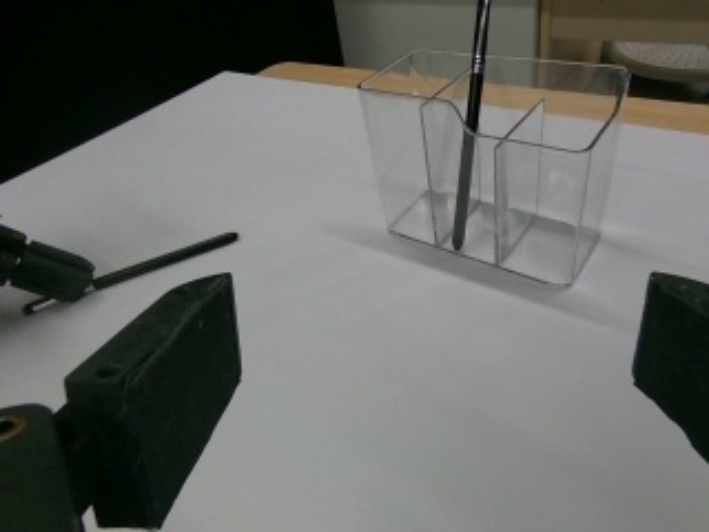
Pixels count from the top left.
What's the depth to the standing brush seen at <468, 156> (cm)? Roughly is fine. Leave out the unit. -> 24
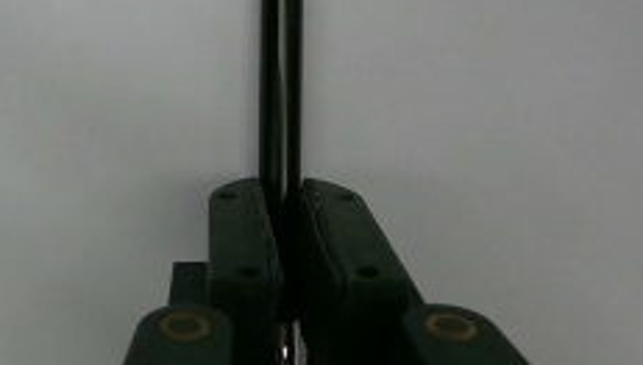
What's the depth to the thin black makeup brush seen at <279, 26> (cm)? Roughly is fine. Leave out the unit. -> 10
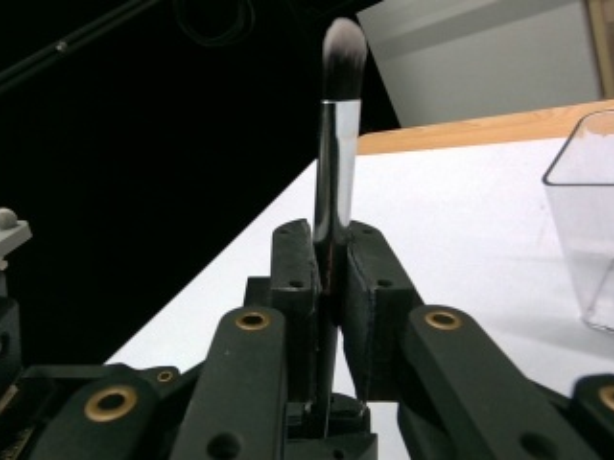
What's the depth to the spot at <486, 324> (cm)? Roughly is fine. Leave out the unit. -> 27
